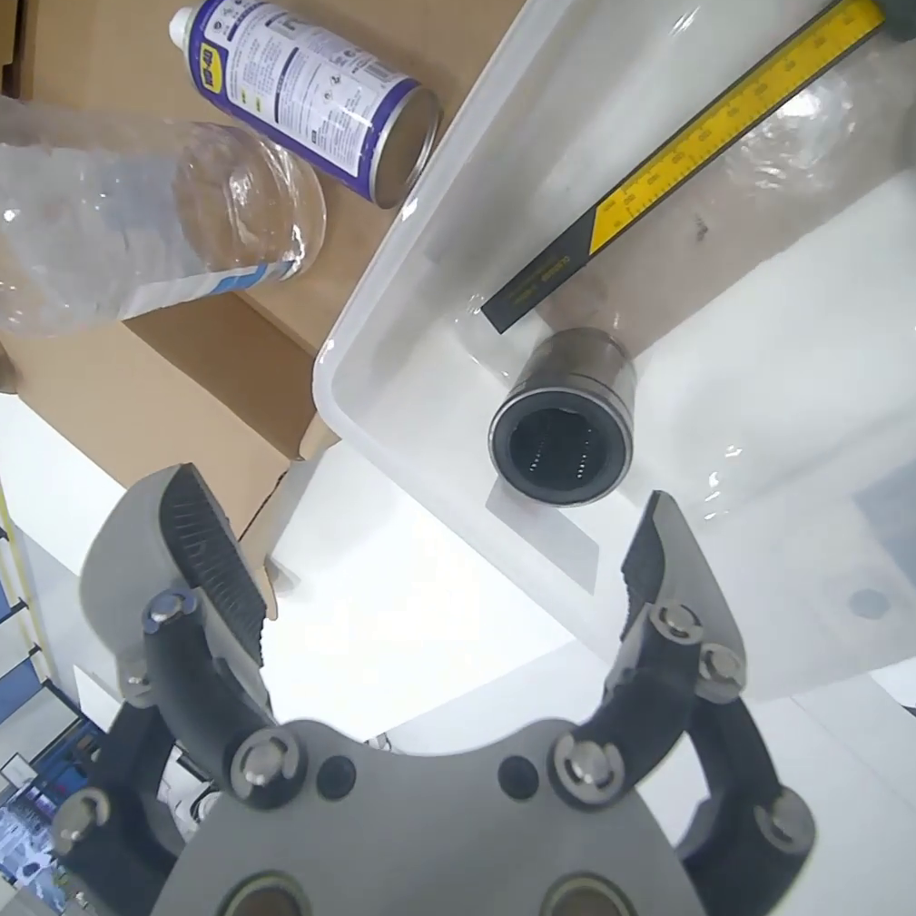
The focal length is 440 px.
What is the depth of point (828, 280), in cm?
15.3
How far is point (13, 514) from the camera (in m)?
0.608
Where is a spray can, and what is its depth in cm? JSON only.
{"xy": [365, 123], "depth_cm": 14.5}
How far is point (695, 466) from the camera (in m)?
0.209
